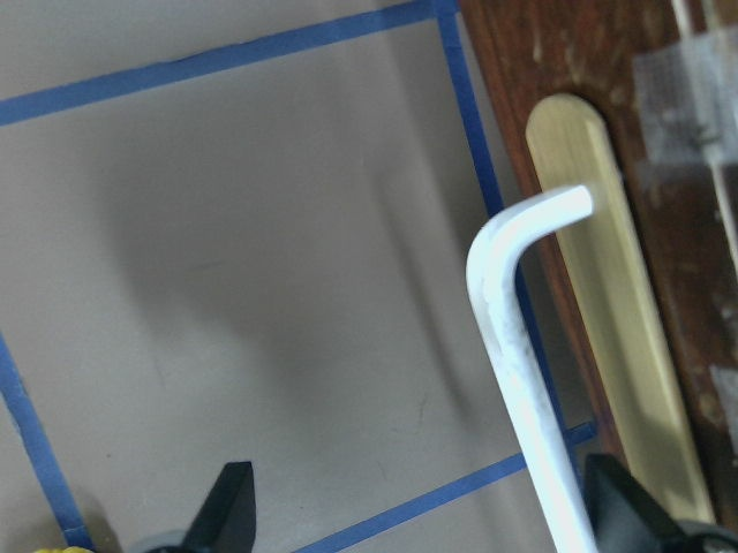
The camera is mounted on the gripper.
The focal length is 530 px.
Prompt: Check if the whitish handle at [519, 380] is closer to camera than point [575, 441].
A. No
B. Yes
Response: B. Yes

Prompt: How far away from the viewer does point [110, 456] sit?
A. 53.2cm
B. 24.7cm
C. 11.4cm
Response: B. 24.7cm

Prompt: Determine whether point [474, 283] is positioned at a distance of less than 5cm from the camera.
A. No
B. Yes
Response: A. No

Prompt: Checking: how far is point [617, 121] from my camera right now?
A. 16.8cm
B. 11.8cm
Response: B. 11.8cm

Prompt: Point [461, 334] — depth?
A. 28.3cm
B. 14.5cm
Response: A. 28.3cm

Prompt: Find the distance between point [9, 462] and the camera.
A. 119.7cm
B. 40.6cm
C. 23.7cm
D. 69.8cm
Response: C. 23.7cm

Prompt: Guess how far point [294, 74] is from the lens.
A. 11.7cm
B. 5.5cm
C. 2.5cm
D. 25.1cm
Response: D. 25.1cm

